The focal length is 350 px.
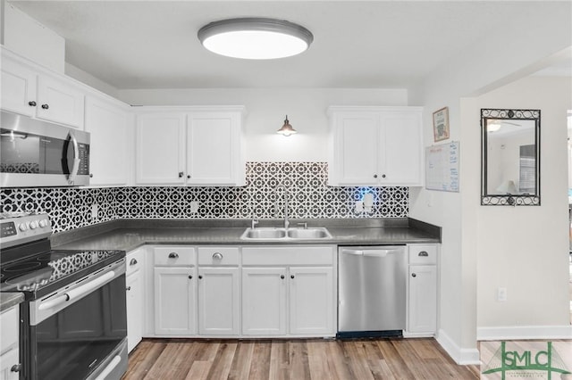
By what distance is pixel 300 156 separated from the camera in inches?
142

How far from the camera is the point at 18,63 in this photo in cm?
184

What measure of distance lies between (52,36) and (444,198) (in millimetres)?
3047

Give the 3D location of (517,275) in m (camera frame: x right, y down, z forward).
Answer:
(2.01, 0.74, 3.02)

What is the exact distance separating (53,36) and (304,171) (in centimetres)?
232

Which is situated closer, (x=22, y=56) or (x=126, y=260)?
(x=22, y=56)

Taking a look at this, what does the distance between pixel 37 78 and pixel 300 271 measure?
2.21 m

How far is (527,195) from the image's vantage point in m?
2.97

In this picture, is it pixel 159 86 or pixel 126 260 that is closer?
pixel 126 260

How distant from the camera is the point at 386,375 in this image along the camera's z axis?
2.41 meters

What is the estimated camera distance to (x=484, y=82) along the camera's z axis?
229 cm

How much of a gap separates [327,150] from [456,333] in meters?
1.96

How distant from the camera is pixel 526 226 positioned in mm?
3002

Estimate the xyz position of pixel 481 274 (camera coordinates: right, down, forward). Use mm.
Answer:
(1688, 730, 3020)

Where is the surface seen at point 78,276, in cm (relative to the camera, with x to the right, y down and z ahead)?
(-110, 46, 185)

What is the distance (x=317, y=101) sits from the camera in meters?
3.58

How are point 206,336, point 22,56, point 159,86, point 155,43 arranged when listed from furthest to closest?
point 159,86, point 206,336, point 155,43, point 22,56

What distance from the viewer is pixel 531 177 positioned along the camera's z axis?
297 centimetres

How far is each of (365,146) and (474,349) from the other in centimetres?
185

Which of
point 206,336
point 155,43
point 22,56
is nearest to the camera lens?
point 22,56

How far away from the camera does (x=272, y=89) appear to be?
3564 millimetres

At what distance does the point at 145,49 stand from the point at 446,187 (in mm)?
2537
